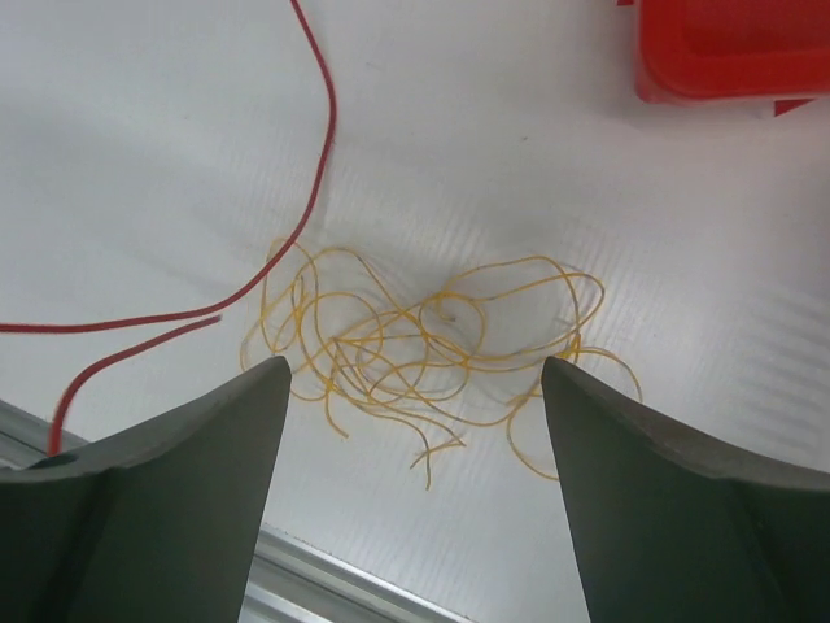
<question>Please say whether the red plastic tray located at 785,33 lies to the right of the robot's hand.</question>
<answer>yes</answer>
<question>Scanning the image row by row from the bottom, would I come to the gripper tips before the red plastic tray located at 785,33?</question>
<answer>Yes.</answer>
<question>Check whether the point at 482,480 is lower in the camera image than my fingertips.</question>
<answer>Yes.</answer>
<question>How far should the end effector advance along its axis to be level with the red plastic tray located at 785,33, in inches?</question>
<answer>The remaining forward travel before the fingers are even with the red plastic tray located at 785,33 is 6.2 in.</answer>
